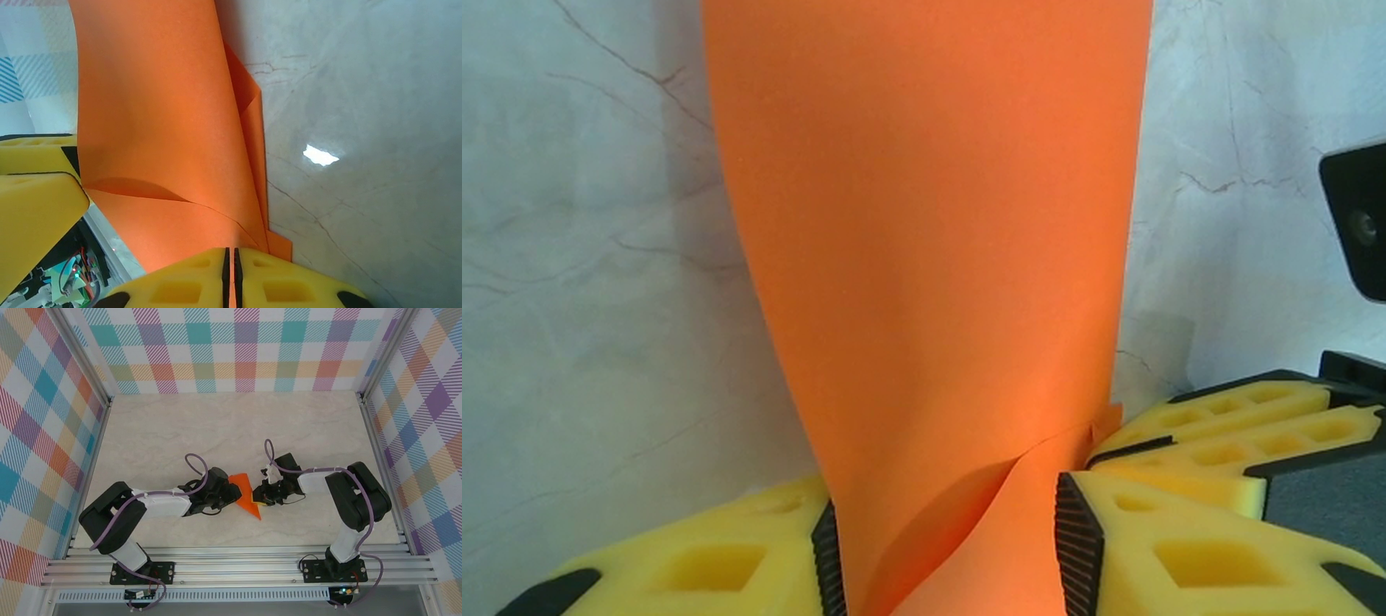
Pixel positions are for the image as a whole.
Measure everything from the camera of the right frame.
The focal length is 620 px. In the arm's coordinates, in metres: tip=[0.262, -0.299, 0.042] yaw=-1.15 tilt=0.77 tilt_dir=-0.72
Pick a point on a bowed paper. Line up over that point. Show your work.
Bowed paper: pixel (931, 207)
Spot straight below the gripper: (898, 469)
Gap right in the picture: about 0.008 m
Gap up in the picture: about 0.043 m
Picture right, in the arm's axes = (cos(yaw), sin(yaw)) = (cos(-1.15), sin(-1.15)) = (0.408, -0.913)
Picture up, in the arm's axes = (-sin(yaw), cos(yaw)) = (0.913, 0.408)
Move = gap right * picture right + gap up * picture up = 0.008 * (0.408, -0.913) + 0.043 * (0.913, 0.408) = (0.043, 0.010) m
New position = tip + move = (0.262, -0.299) + (0.043, 0.010) = (0.305, -0.289) m
Distance to move = sqrt(0.043^2 + 0.010^2) = 0.044 m
Lined up before the move (within 0.02 m)? 0.044 >= 0.02, so no
